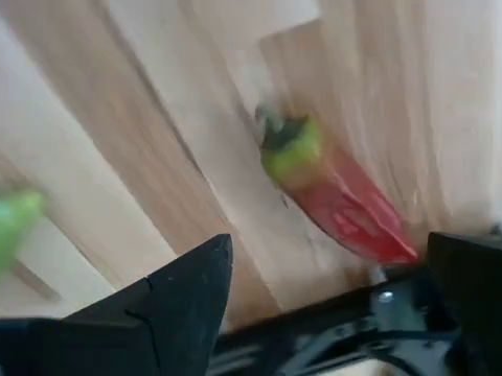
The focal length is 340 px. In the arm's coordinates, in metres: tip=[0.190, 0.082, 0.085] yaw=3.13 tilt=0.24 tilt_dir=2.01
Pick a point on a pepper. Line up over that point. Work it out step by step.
Pepper: pixel (320, 177)
Spot straight below the gripper: (308, 154)
Error right in the picture ≈ 0.006 m
Error up in the picture ≈ -0.013 m
Picture right, in the arm's axes = (cos(yaw), sin(yaw)) = (cos(3.13), sin(3.13)) = (-1.000, 0.012)
Picture up, in the arm's axes = (-sin(yaw), cos(yaw)) = (-0.012, -1.000)
Move = error right × picture right + error up × picture up = 0.006 × (-1.000, 0.012) + (-0.013) × (-0.012, -1.000) = (-0.006, 0.013) m
New position = tip + move = (0.190, 0.082) + (-0.006, 0.013) = (0.184, 0.095) m
Length of the move = √((-0.006)² + 0.013²) = 0.014 m
Lined up before the move (within 0.02 m)? 0.014 < 0.02, so yes
